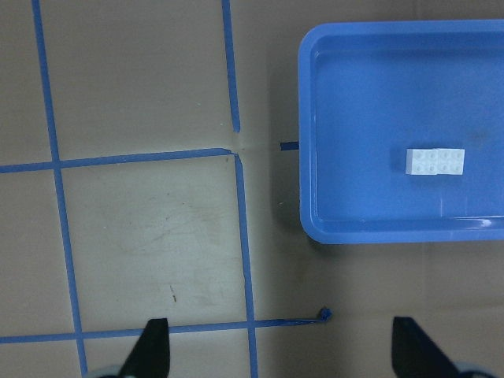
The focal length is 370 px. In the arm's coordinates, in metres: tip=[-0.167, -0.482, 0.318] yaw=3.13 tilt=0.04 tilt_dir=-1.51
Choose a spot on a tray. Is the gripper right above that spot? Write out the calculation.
Tray: at (387, 88)
Where the gripper would land: (266, 216)
Gap right in the image ≈ 0.157 m
Gap up in the image ≈ 0.163 m
Image right, in the arm's axes = (cos(yaw), sin(yaw)) = (cos(3.13), sin(3.13)) = (-1.000, 0.012)
Image up, in the arm's axes = (-sin(yaw), cos(yaw)) = (-0.012, -1.000)
Move = gap right × image right + gap up × image up = 0.157 × (-1.000, 0.012) + 0.163 × (-0.012, -1.000) = (-0.159, -0.161) m
Goal = tip + move = (-0.167, -0.482) + (-0.159, -0.161) = (-0.326, -0.643) m
Distance to move = √((-0.159)² + (-0.161)²) = 0.226 m
Lined up (within 0.02 m)? 0.226 ≥ 0.02, so no
